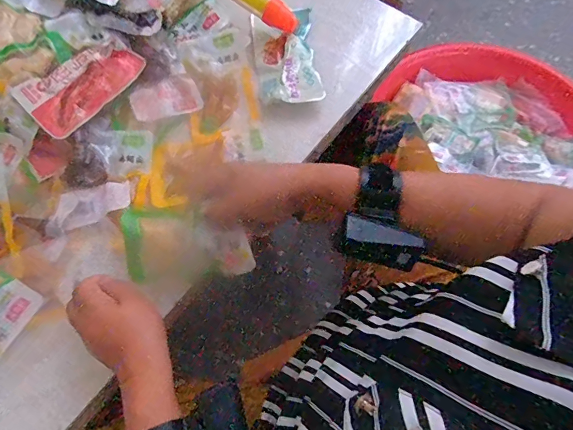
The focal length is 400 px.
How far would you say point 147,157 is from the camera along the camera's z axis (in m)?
0.45

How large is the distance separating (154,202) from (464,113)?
2.393 feet

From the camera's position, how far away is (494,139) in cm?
86.0

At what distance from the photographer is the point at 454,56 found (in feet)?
3.00

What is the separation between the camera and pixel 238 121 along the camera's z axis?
18.70 inches

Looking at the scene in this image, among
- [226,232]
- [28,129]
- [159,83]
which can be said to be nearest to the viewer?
[226,232]

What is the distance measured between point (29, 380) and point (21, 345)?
0.111ft

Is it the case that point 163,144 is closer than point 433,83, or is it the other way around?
point 163,144

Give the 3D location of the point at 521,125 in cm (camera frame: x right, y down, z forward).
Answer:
(50.7, -19.4, 89.3)

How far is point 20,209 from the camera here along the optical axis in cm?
40.3

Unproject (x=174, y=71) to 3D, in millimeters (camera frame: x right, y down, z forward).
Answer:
(-138, -175, 481)

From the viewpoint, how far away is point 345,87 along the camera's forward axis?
0.51m

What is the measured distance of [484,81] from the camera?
92.2 centimetres

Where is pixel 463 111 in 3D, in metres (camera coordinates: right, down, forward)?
(0.381, -0.224, 0.887)

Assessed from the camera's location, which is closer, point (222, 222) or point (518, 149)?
point (222, 222)

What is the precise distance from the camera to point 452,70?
3.021ft

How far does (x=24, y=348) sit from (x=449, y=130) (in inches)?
31.92

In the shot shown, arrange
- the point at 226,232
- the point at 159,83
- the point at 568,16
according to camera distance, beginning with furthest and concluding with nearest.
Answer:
the point at 568,16, the point at 159,83, the point at 226,232

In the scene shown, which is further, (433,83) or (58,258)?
(433,83)

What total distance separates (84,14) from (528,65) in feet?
2.89

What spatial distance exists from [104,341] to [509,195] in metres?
0.37

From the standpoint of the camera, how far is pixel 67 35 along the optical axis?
0.47 metres
